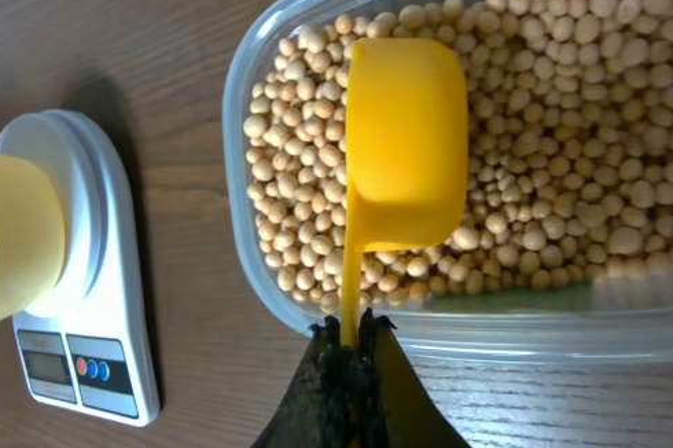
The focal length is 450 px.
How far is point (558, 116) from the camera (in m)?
0.140
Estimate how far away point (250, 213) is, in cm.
15.9
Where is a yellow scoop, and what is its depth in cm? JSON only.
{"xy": [405, 102], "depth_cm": 11.0}
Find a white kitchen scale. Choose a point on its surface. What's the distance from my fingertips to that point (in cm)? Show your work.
Where the fingertips would meet: at (338, 366), depth ≈ 9.5 cm
White kitchen scale: at (78, 327), depth ≈ 30.8 cm
Forward = object depth - fingertip depth = 30.8 - 9.5 = 21.3 cm
Right of the fingertips ≈ -18.1 cm
Down from the fingertips ≈ 5.2 cm
Straight-line distance = √(forward² + right² + down²) = √(21.3² + (-18.1)² + 5.2²) = 28.4 cm
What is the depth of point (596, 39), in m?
0.129
